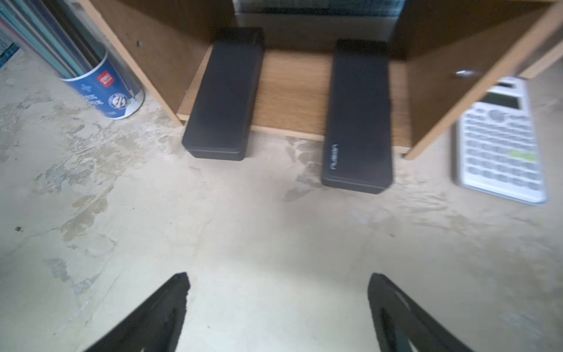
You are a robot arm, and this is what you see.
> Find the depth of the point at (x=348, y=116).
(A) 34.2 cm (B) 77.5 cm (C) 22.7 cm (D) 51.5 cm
C
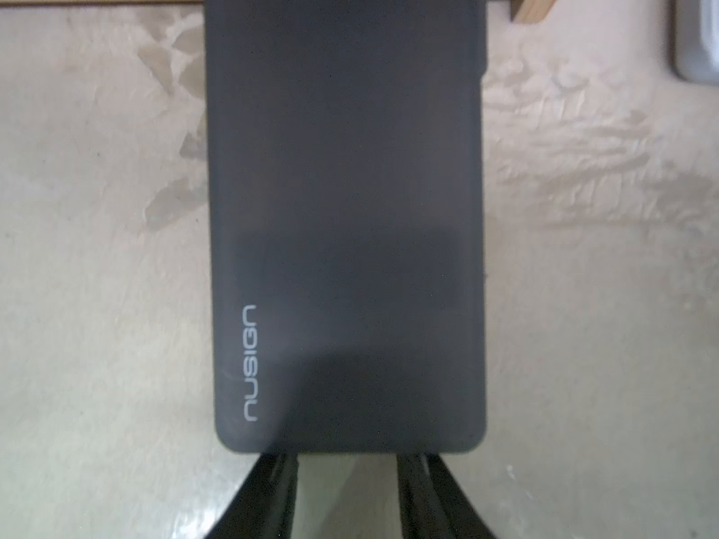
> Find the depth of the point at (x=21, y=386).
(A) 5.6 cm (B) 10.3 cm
B
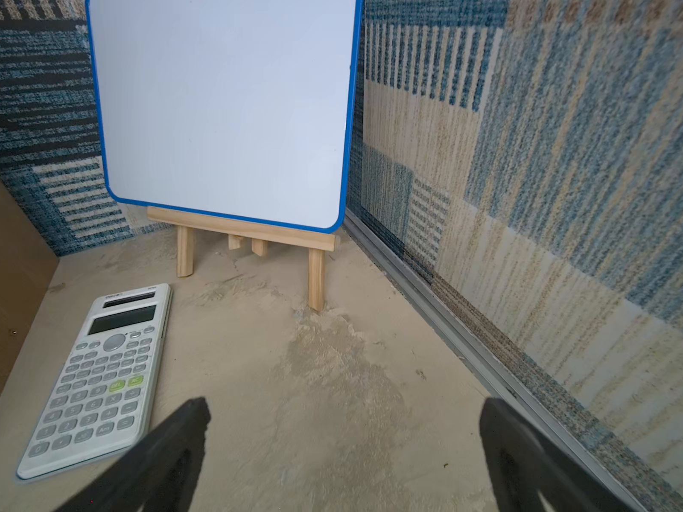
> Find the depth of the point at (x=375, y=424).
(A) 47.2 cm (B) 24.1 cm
B
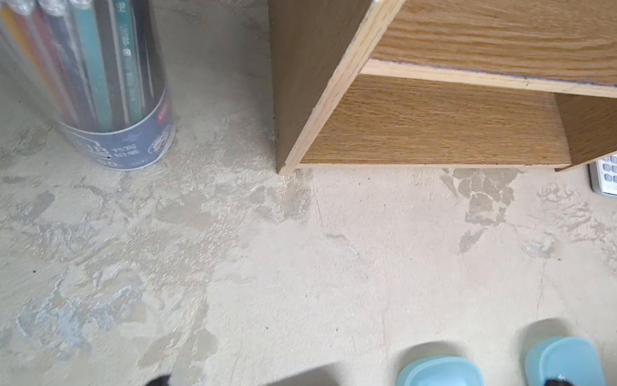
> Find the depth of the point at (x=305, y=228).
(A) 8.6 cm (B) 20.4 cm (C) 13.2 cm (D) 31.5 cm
D
